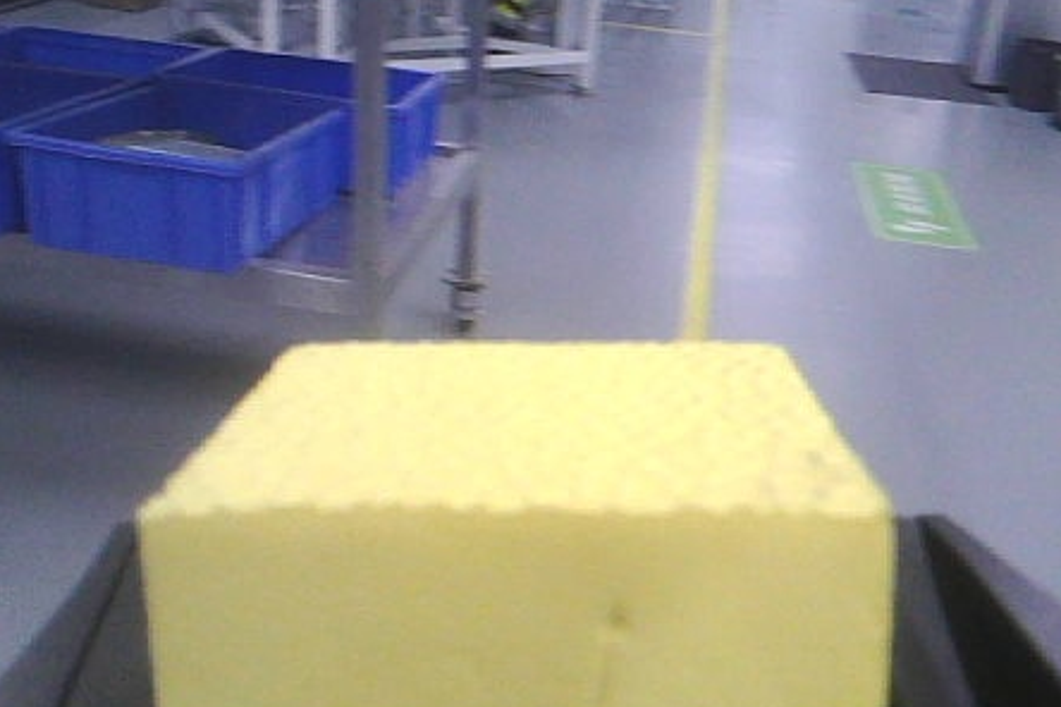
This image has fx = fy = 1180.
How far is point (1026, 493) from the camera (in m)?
2.283
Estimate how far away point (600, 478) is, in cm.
7.8
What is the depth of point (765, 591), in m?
0.077
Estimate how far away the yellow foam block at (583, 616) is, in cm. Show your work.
Physical size ≈ 4.9 cm
Endpoints: (146, 616), (892, 616)
Apparent size = 892 - 146 = 746 px
Depth = focal length * physical size / apparent size = 1180 * 4.9 / 746 = 7.8 cm
